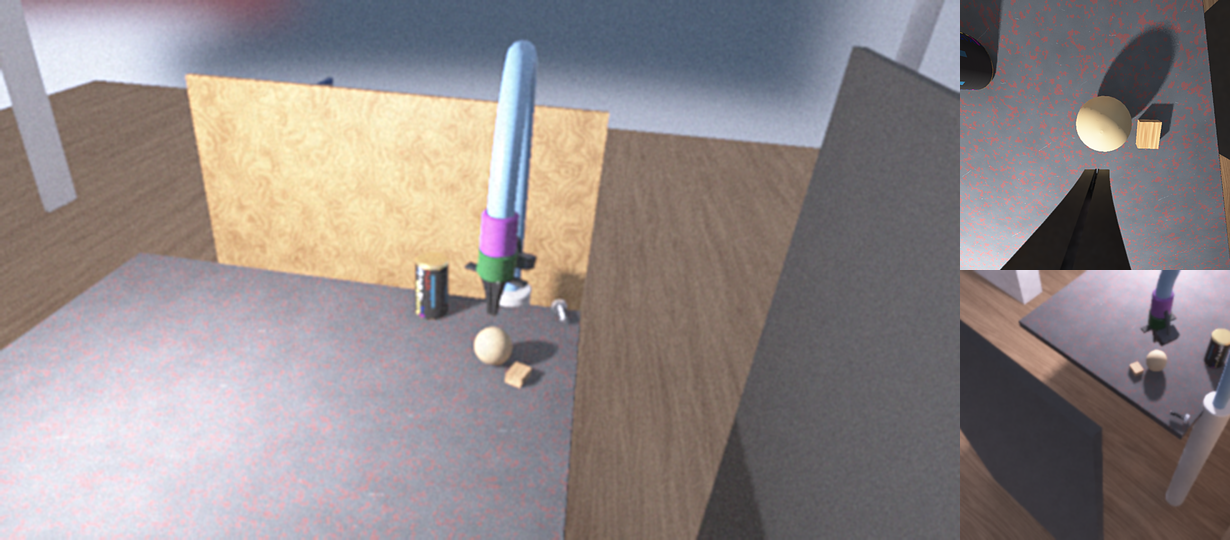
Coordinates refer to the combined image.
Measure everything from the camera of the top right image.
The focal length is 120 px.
I'd like to know the distance between the ball at (1104, 123) and the block at (1148, 134). Report lengths in millimeters. No need to be exact. Number only.

79

I'd like to know the distance between the surface at (1174, 24) and the surface at (1228, 70). Report lengths in millimeters. No need to be exact. Number only.

590

I'd like to know the distance between the surface at (1127, 19) and the surface at (1197, 228). Report lengths in millimeters. No need to be exact. Number only.

372

